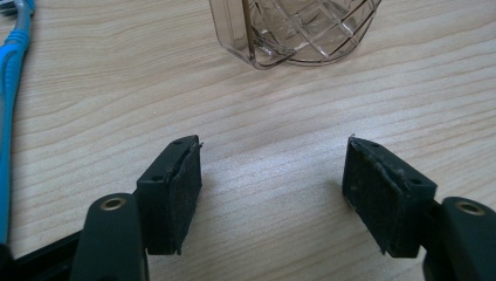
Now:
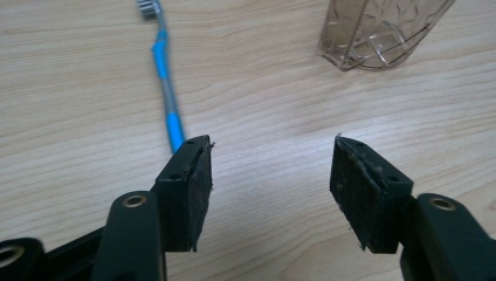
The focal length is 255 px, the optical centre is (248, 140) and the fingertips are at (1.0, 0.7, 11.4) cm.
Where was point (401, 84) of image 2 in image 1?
[351, 83]
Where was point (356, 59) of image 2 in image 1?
[282, 51]
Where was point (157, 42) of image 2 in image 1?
[4, 46]
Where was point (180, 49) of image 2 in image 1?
[48, 55]
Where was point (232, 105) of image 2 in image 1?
[101, 130]
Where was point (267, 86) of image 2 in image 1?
[158, 98]
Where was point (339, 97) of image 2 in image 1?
[265, 106]
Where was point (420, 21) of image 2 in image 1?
out of view
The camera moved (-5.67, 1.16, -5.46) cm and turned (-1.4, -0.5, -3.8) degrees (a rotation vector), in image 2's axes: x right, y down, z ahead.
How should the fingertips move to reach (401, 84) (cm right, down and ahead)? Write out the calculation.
Match in image 1: (351, 83)
Lens distortion: small
With the camera's turn undone = (351, 83) rotated by (1.4, 0.5, 3.8) degrees = (358, 83)
Parallax in x = 358 - 401 = -43 px
Pixels from centre = 358 - 248 = 110 px
Depth = (focal length × move right - pixels from centre × move ahead) / parallax = (255 × (-5.67) - 110 × (-5.46)) / (-43) = (-1445.85 - (-600.6)) / (-43) = -845.25 / (-43) = 19.7 cm
Right of the camera ≈ 12.0 cm
Down from the camera ≈ -4.4 cm
From the fingertips = (right, down, depth) - fingertips = (12.0, -4.4, 19.7) - (1.0, 0.7, 11.4) = (11.0, -5.1, 8.3) cm
Would the fingertips close on that exact spot? no
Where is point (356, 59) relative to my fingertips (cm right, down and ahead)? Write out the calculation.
Match in image 1: (282, 51)
Lens distortion: small
With the camera's turn undone = (282, 51) rotated by (1.4, 0.5, 3.8) degrees = (291, 46)
Parallax in x = 291 - 356 = -65 px
Pixels from centre = 291 - 248 = 43 px
Depth = (focal length × move right - pixels from centre × move ahead) / parallax = (255 × (-5.67) - 43 × (-5.46)) / (-65) = (-1445.85 - (-234.78)) / (-65) = -1211.07 / (-65) = 18.6 cm
Right of the camera = (x - centre x) × depth / focal length = (356 - 248) × 18.6 / 255 = 7.9 cm
Down from the camera = (y - centre y) × depth / focal length = (59 - 140) × 18.6 / 255 = -5.9 cm
From the fingertips = (right, down, depth) - fingertips = (7.9, -5.9, 18.6) - (1.0, 0.7, 11.4) = (6.9, -6.6, 7.2) cm
Would the fingertips close on that exact spot? no
